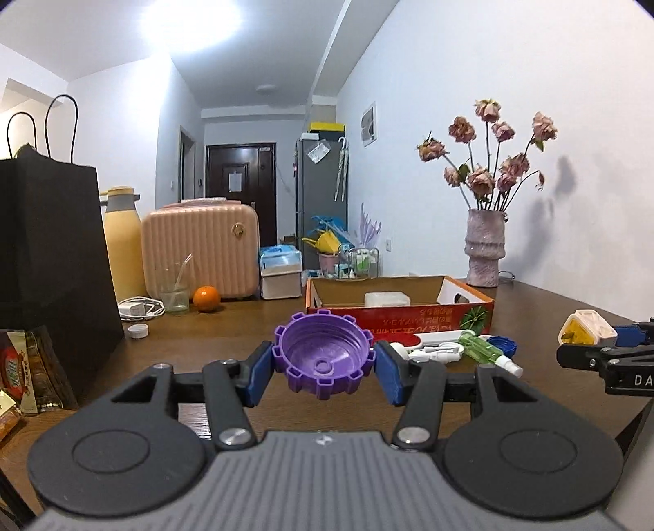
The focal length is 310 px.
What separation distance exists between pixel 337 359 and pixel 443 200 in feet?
4.772

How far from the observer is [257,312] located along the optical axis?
2.135 ft

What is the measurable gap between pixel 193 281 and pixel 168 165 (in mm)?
2749

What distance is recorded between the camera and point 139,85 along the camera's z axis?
7.177 feet

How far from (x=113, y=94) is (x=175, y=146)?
39.49 inches

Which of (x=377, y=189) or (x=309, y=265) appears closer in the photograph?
(x=377, y=189)

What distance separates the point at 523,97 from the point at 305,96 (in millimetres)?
3751

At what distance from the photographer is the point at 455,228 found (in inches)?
52.55

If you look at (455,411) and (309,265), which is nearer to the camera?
(455,411)

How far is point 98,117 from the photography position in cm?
214.6

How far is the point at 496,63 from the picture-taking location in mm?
846

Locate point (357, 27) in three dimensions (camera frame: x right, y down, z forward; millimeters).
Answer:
(249, -2011, 1908)

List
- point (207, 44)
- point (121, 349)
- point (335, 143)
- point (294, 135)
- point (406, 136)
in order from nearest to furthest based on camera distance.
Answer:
point (121, 349), point (406, 136), point (207, 44), point (335, 143), point (294, 135)

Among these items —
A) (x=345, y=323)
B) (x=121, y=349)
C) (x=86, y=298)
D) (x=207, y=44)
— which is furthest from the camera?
(x=207, y=44)

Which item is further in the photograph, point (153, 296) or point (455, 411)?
point (153, 296)

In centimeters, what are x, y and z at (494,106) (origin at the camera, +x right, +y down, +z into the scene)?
(44.4, -43.9, 63.0)

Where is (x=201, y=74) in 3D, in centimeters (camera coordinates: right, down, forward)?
(-148.3, -234.6, 283.1)

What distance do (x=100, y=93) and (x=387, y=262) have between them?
331.8 cm

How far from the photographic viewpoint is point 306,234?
3264mm

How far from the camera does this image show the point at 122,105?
2189 millimetres

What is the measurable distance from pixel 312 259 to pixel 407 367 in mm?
3234

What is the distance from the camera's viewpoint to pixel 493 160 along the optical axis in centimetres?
99.1

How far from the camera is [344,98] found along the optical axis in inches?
122.63
